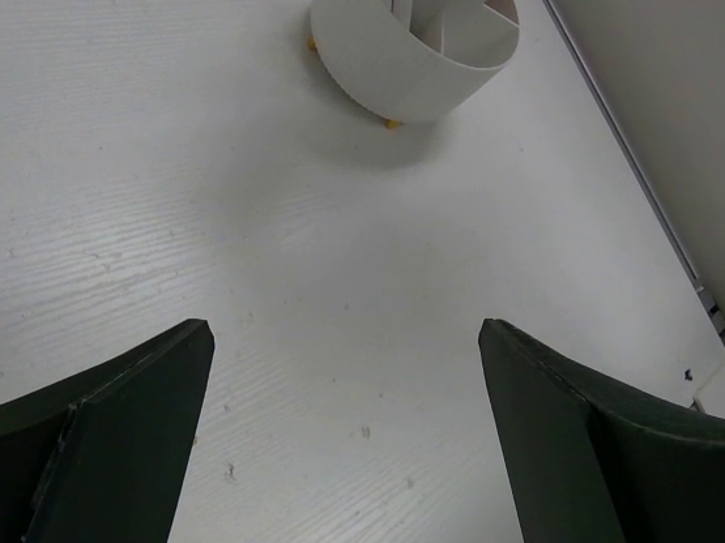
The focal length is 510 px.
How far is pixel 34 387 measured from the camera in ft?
0.816

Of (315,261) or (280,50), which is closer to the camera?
(315,261)

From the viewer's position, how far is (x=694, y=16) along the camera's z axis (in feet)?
1.860

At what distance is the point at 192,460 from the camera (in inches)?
10.78

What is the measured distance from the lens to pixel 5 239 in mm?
262

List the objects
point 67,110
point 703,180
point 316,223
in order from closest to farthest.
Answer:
point 67,110 < point 316,223 < point 703,180

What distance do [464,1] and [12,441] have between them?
0.365 meters

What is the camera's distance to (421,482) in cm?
33.7

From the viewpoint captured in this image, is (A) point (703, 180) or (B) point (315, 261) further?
(A) point (703, 180)

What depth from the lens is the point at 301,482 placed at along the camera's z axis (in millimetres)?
299

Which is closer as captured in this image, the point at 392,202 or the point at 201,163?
the point at 201,163

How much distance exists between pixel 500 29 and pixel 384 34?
0.113 meters

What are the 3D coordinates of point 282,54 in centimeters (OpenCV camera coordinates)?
(-6.1, -16.7, 39.2)

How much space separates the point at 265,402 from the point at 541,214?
323 mm

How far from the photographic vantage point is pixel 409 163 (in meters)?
0.422

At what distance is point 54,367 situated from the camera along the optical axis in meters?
0.256

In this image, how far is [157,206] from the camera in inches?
12.10

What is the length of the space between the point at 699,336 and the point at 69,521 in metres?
0.645

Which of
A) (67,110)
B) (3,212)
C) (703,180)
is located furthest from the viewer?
(703,180)

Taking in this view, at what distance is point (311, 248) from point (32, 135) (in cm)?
17.5

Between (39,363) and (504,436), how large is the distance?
0.234 metres

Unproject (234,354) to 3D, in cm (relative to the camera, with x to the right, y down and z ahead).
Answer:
(-7.6, 4.9, 30.3)

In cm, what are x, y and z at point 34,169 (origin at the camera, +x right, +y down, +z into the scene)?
(-18.1, -5.6, 28.0)
